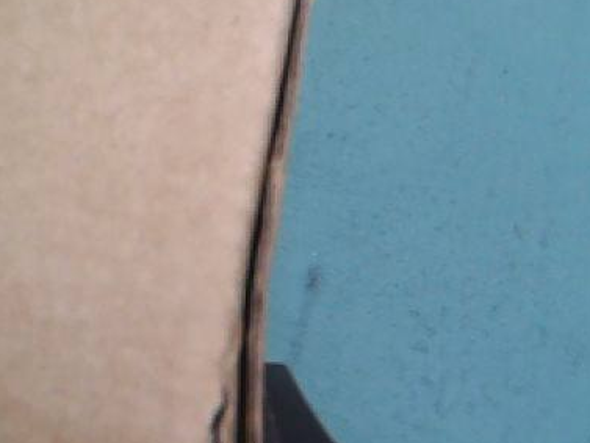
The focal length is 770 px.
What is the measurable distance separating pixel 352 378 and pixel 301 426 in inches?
7.33

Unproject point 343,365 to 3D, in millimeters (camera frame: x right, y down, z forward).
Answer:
(17, 52, 282)

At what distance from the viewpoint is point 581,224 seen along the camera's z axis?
12.35 inches

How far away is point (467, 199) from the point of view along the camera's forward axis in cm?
31.0

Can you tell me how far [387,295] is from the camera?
29.3 centimetres

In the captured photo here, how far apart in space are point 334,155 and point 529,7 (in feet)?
0.365

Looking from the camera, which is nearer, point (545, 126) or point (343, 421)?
point (343, 421)

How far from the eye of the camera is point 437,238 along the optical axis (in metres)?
0.303

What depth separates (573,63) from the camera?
0.336m

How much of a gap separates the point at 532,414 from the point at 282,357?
0.091m

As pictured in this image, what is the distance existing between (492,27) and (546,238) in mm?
93

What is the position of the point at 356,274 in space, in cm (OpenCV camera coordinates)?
(2.3, 2.0, 29.3)

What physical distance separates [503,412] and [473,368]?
0.018 meters

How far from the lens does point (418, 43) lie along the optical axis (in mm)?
328

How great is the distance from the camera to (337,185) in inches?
11.94

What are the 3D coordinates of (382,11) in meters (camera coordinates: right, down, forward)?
(0.036, -0.088, 0.330)

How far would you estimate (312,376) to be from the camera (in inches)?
11.00

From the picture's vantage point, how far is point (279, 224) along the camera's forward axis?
0.965ft

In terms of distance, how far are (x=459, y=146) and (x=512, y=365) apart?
0.285 ft
